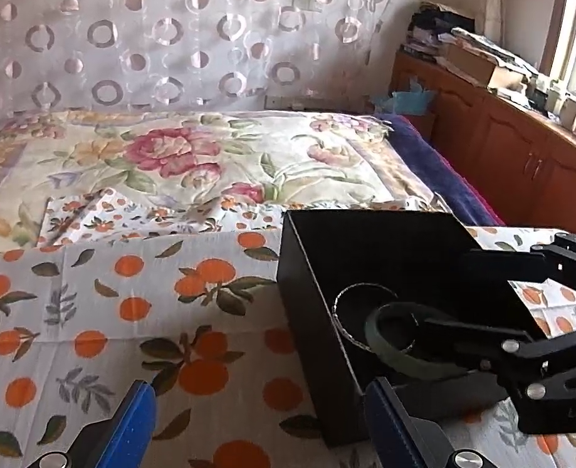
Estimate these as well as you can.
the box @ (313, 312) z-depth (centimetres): 18.9
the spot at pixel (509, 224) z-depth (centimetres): 147.8
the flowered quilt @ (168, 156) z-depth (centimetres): 99.5
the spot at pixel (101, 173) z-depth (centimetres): 88.9
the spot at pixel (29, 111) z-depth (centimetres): 163.0
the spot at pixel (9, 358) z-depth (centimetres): 17.9
